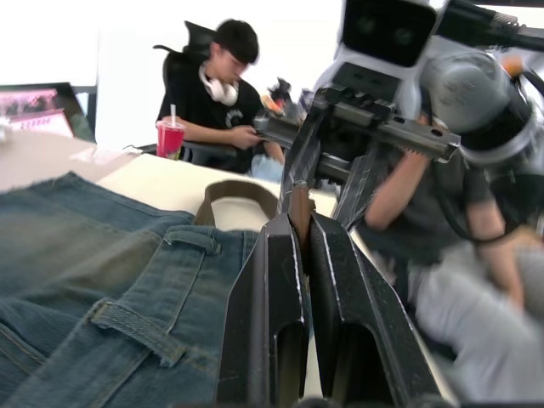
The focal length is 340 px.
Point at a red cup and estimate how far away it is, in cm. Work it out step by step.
Location: (171, 132)
Edges: (158, 138), (182, 142)
Apparent size = √((182 - 158)² + (142 - 138)²) = 24 px
Real size ≈ 7.3 cm
Depth = focal length · real size / apparent size = 340 · 7.3 / 24 = 103.4 cm
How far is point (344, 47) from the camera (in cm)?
17.9
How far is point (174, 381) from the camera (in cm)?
19.1
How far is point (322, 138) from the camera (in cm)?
18.3
